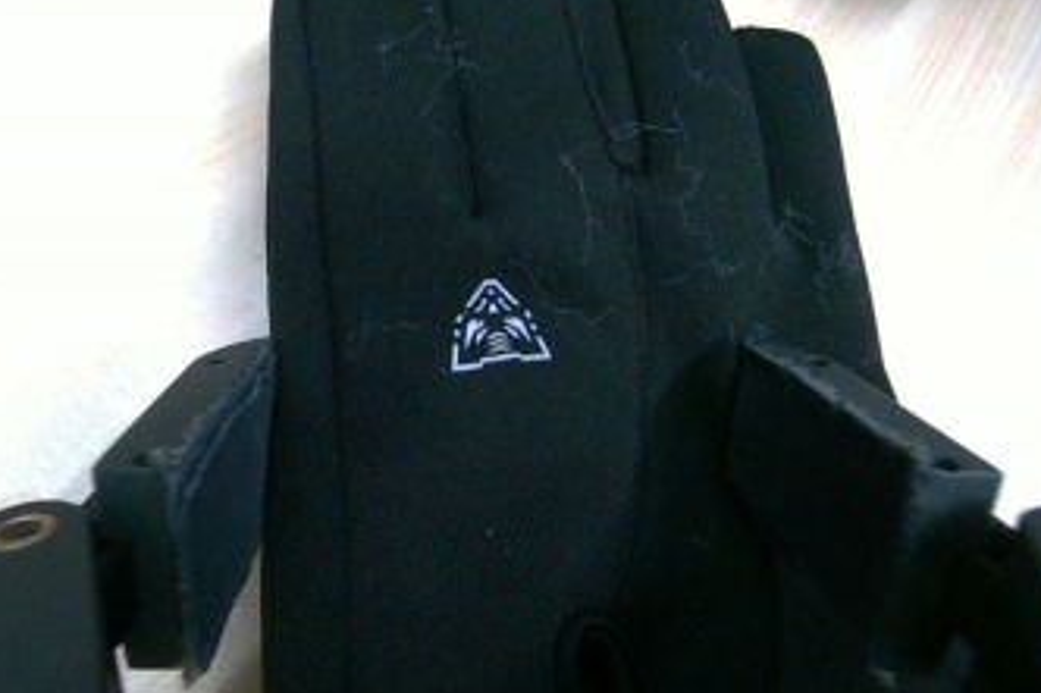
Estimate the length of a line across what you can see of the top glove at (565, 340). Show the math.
Actual size ≈ 9.2 cm
Opposite edges: (277, 340), (876, 340)
Size in pixels = 876 − 277 = 599 px
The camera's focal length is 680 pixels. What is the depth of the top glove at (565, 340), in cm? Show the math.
Distance = focal length × actual size ÷ size in pixels = 680 × 9.2 ÷ 599 = 10.4 cm
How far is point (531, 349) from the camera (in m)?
0.097
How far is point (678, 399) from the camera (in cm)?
9.8
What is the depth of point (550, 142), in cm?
11.2
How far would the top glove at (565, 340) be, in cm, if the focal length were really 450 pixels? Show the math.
Distance = focal length × actual size ÷ size in pixels = 450 × 9.2 ÷ 599 = 6.9 cm
